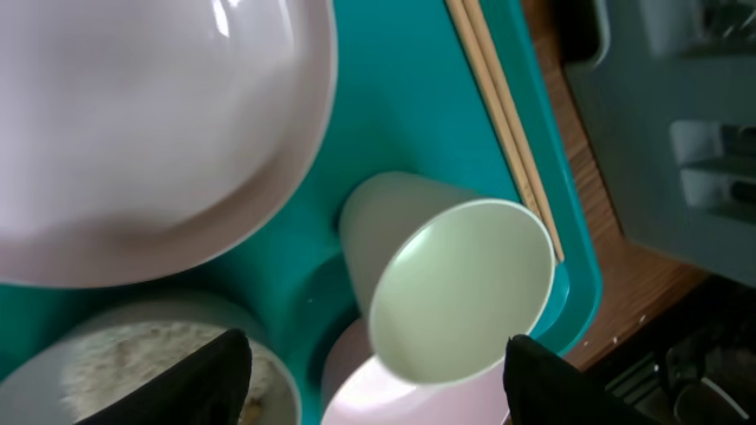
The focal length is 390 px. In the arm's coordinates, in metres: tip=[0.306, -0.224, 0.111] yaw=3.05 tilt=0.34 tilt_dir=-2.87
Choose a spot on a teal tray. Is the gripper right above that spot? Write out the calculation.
Teal tray: pixel (410, 125)
Where the gripper would land: (306, 207)
Offset right in the picture: about 0.055 m
Offset up in the picture: about 0.041 m
Picture right, in the arm's axes = (cos(yaw), sin(yaw)) = (cos(3.05), sin(3.05)) = (-0.996, 0.091)
Picture up, in the arm's axes = (-sin(yaw), cos(yaw)) = (-0.091, -0.996)
Move = offset right * picture right + offset up * picture up = 0.055 * (-0.996, 0.091) + 0.041 * (-0.091, -0.996) = (-0.059, -0.036) m
New position = tip + move = (0.306, -0.224) + (-0.059, -0.036) = (0.247, -0.260) m
Length of the move = sqrt((-0.059)^2 + (-0.036)^2) = 0.069 m
Lined up (within 0.02 m)? 0.069 >= 0.02, so no
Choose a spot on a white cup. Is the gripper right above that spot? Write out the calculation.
White cup: pixel (450, 249)
Where the gripper would land: (306, 207)
Offset right in the picture: about 0.066 m
Offset up in the picture: about -0.017 m
Picture right, in the arm's axes = (cos(yaw), sin(yaw)) = (cos(3.05), sin(3.05)) = (-0.996, 0.091)
Picture up, in the arm's axes = (-sin(yaw), cos(yaw)) = (-0.091, -0.996)
Move = offset right * picture right + offset up * picture up = 0.066 * (-0.996, 0.091) + (-0.017) * (-0.091, -0.996) = (-0.064, 0.023) m
New position = tip + move = (0.306, -0.224) + (-0.064, 0.023) = (0.242, -0.201) m
Length of the move = sqrt((-0.064)^2 + 0.023^2) = 0.068 m
Lined up (within 0.02 m)? 0.068 >= 0.02, so no
